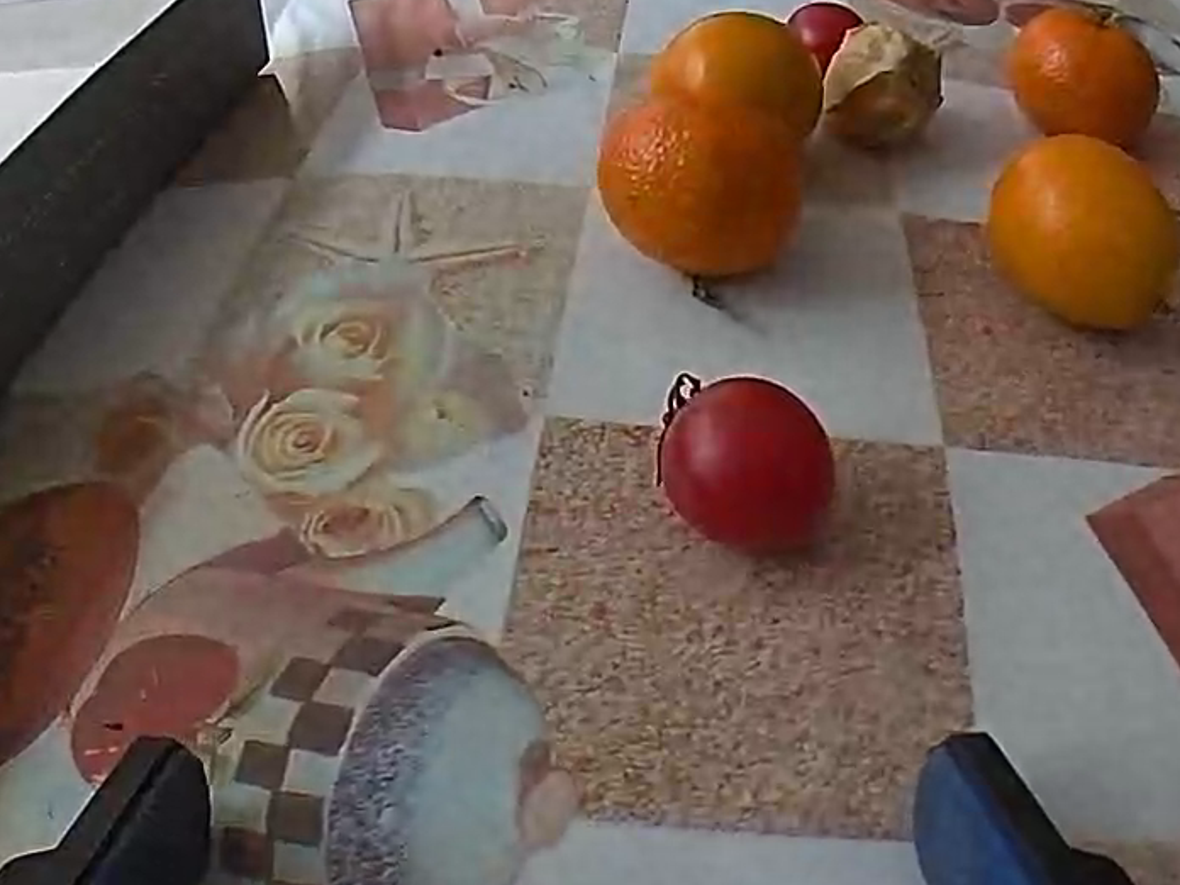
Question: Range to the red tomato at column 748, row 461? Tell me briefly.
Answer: Estimated at 13.1 centimetres.

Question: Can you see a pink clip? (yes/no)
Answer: No

